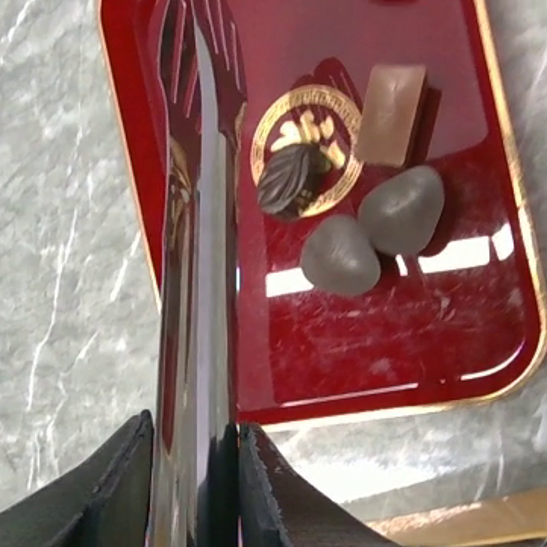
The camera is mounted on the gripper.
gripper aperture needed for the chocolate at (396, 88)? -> 0.8 in.
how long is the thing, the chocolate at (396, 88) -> 1.4 in.
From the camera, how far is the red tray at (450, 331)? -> 9.5 in.
